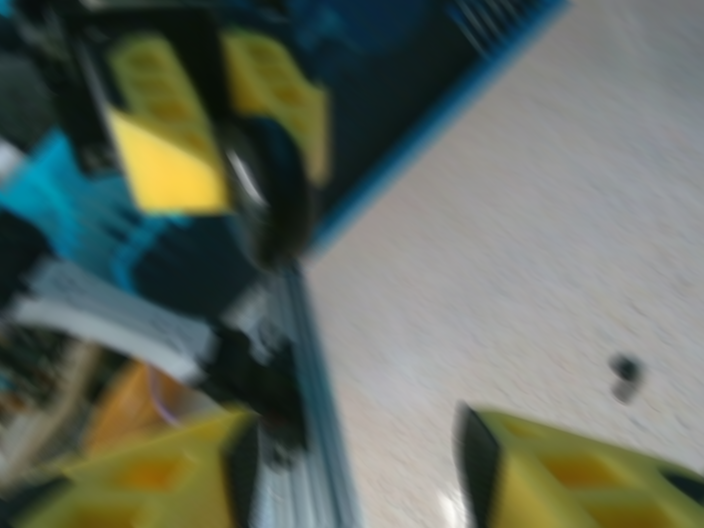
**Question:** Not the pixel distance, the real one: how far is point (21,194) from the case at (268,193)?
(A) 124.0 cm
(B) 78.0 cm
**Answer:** B

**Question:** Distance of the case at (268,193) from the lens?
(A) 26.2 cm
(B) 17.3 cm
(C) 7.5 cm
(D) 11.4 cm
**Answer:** D

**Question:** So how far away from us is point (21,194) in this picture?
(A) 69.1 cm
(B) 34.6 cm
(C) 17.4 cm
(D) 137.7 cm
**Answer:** A

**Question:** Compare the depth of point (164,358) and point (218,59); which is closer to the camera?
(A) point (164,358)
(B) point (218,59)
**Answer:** B

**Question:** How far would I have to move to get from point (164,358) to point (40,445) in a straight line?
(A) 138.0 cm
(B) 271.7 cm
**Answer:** A

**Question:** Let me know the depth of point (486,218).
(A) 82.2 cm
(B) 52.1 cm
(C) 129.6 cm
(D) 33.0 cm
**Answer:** B

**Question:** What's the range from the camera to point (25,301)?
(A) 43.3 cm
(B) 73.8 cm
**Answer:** A

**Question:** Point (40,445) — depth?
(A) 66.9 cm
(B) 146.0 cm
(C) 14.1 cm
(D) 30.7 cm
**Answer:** B

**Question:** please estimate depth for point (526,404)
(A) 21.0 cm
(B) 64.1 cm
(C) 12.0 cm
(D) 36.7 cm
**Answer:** D

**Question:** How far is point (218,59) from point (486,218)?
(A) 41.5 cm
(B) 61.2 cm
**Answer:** A

